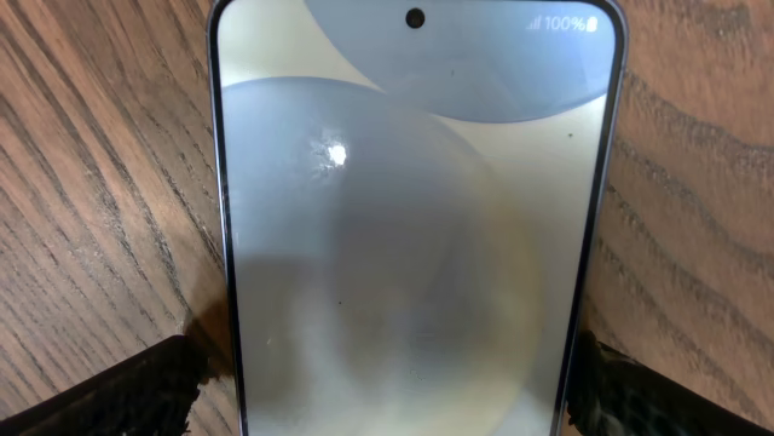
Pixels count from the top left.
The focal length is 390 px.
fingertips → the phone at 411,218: 36 mm
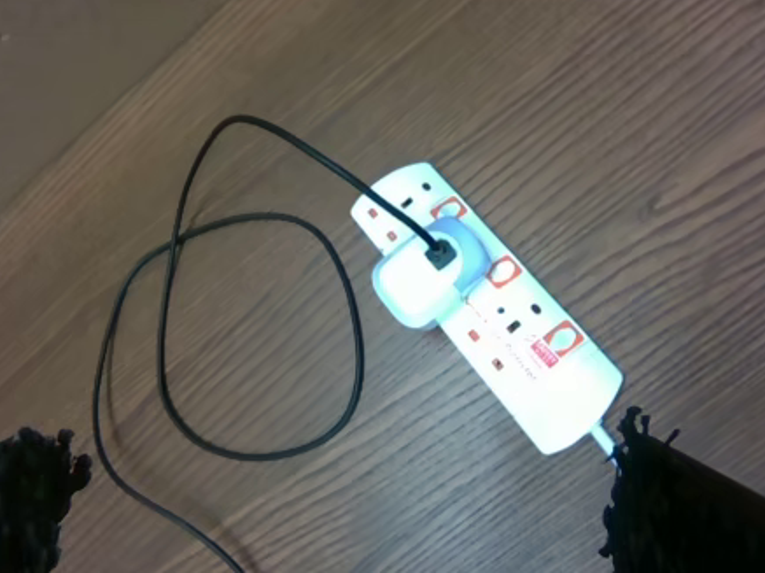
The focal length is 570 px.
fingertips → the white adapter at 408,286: 254 mm
